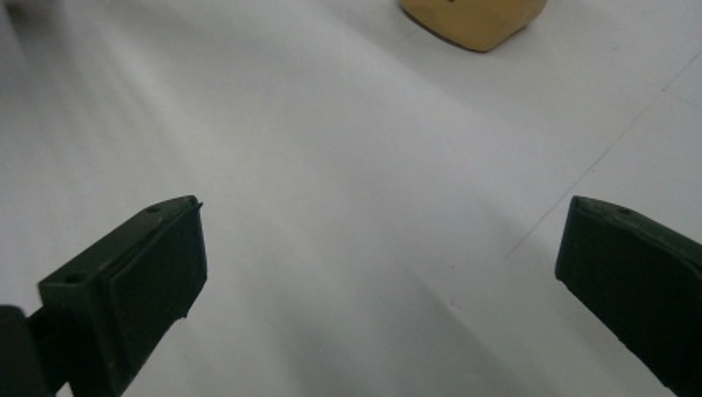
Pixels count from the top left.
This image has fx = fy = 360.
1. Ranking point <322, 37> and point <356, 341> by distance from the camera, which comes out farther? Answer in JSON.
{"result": "point <322, 37>"}
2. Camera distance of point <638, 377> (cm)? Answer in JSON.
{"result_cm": 11.5}
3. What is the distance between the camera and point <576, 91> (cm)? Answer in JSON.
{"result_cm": 18.2}
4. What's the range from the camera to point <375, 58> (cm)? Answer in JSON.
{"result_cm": 19.7}
